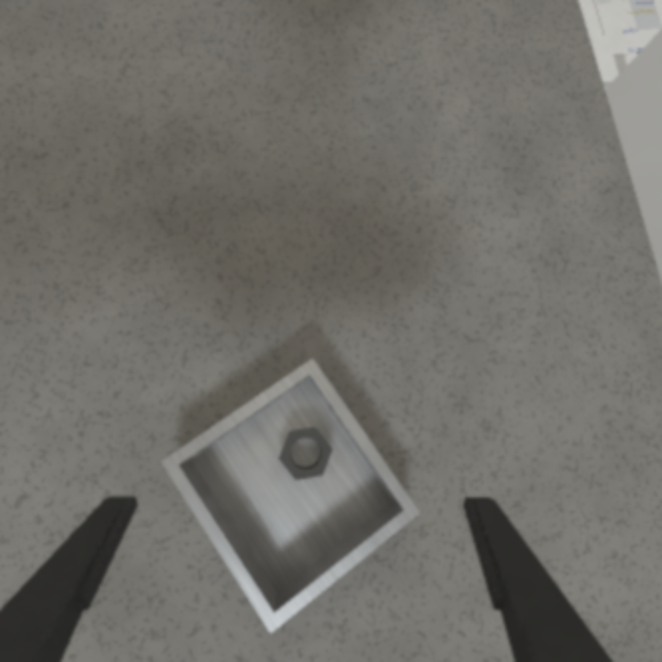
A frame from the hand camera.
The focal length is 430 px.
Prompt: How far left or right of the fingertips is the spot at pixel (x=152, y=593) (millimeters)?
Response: 88 mm to the left

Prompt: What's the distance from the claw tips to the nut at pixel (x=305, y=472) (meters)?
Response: 0.109 m

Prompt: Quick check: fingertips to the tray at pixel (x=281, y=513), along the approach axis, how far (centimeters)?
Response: 7.2 cm

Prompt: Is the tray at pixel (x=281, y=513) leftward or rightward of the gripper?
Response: Left

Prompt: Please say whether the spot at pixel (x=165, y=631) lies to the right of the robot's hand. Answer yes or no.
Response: No

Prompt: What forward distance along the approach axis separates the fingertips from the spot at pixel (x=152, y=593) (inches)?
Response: 1.7 in

